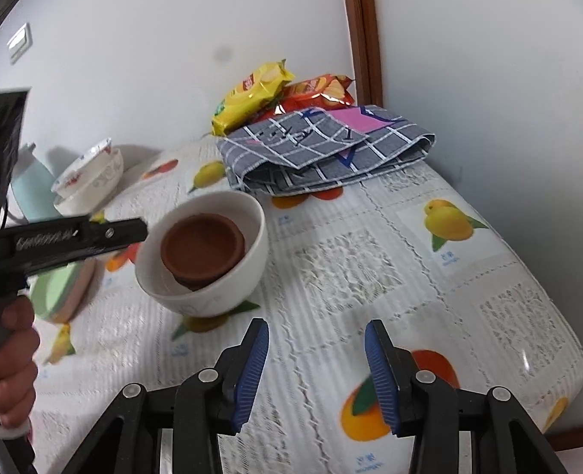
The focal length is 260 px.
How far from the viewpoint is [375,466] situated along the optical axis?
11.0cm

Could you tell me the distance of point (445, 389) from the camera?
0.060 meters

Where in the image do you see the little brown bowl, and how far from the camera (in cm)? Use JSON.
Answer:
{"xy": [202, 247], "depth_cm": 21.9}

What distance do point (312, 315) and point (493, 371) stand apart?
14.7 centimetres

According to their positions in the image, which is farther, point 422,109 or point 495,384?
point 422,109

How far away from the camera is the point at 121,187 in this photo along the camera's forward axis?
1.572 feet

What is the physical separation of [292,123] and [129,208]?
0.994 feet

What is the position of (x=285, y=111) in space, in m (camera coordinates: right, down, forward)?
(-0.015, -0.230, 0.447)

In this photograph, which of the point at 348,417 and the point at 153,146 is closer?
the point at 348,417

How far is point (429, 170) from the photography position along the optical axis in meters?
0.300

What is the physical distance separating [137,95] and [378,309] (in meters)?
0.642

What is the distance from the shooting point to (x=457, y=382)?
131mm

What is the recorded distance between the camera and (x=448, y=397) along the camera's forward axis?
0.056 metres

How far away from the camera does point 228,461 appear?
5.11 inches

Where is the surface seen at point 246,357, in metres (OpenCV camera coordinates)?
(-0.015, 0.039, 0.079)

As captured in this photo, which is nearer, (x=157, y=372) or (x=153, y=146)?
(x=157, y=372)

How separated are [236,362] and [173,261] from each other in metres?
0.148

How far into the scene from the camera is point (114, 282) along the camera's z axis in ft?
0.918
